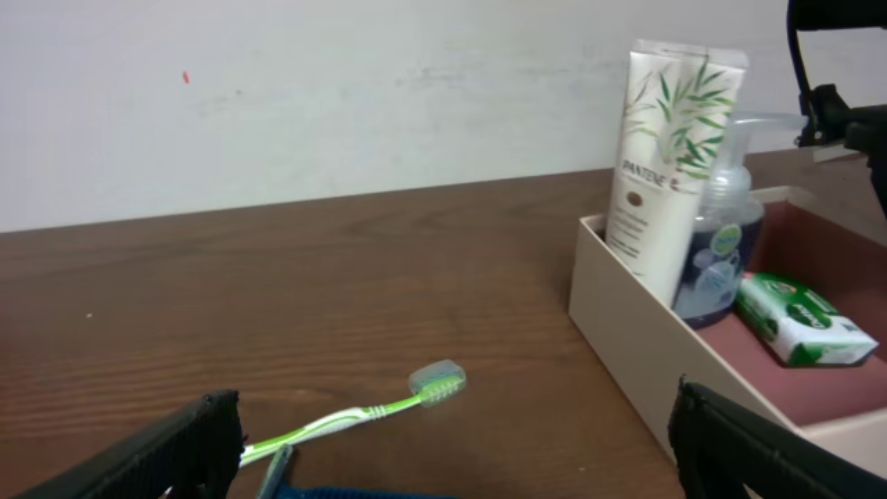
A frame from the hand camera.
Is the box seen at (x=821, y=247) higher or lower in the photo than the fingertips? The box seen at (x=821, y=247) is higher in the photo.
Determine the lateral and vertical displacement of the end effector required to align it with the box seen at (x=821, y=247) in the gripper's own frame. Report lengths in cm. In the gripper's own frame, pointing the fingers straight at the box seen at (x=821, y=247) calls for a shift of 28.5cm to the right and 7.5cm down.
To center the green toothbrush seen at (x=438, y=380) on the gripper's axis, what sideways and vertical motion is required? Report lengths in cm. Move the gripper 0.5cm to the left and 15.0cm down.
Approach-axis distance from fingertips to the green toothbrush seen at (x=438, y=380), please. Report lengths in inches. About 6.9in along the axis.
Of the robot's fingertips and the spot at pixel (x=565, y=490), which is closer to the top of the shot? The robot's fingertips are nearer the top of the shot than the spot at pixel (x=565, y=490).
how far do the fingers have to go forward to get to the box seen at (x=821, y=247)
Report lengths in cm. It's 23.5cm.
